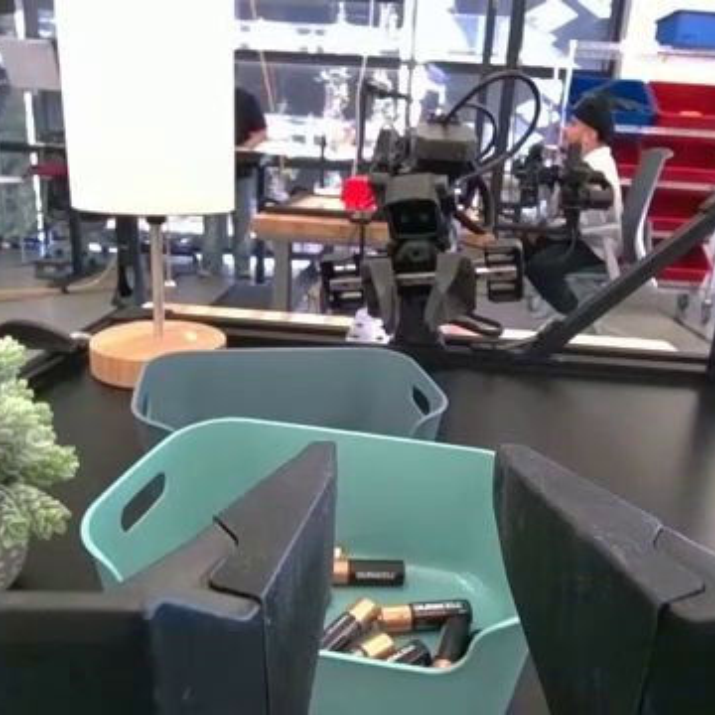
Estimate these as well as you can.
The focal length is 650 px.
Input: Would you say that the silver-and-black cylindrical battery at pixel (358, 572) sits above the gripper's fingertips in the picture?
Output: No.
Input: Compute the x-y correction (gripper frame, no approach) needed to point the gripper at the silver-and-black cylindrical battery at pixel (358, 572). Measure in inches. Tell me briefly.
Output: Move 0.5 inches to the left and 7.7 inches down.
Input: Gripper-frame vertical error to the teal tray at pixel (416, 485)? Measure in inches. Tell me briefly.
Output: You'd move 5.5 inches down.
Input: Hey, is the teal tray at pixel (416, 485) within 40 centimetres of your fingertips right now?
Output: Yes.
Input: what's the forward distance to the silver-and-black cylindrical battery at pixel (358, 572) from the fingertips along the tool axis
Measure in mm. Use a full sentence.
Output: The gripper's remaining advance to be level with the silver-and-black cylindrical battery at pixel (358, 572) is 228 millimetres.
